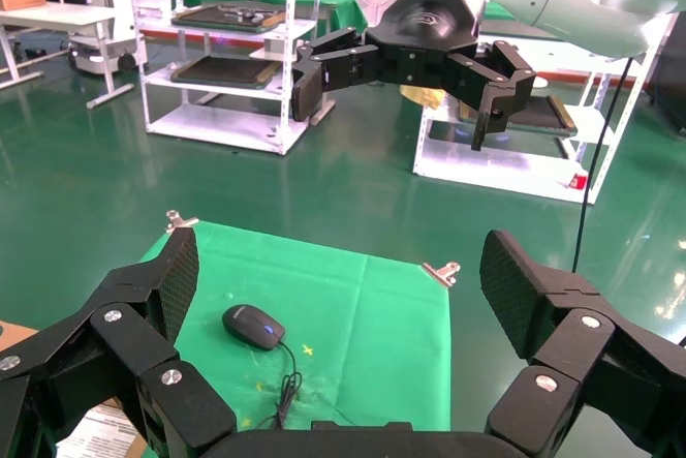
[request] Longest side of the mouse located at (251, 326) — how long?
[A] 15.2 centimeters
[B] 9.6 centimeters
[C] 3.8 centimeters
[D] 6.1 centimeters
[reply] [B]
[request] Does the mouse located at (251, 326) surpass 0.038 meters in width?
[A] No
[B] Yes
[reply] [B]
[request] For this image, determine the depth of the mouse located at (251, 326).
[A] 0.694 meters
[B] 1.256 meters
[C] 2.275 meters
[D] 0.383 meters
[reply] [A]
